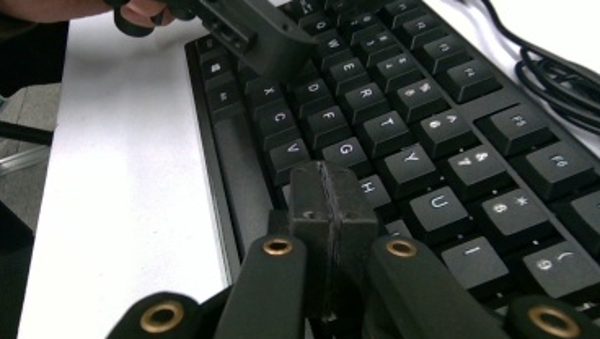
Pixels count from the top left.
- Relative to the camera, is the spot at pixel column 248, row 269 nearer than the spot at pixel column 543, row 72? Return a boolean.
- True
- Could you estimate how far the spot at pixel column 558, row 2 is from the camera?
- Around 190 millimeters.
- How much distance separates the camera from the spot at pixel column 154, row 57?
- Around 231 millimeters.
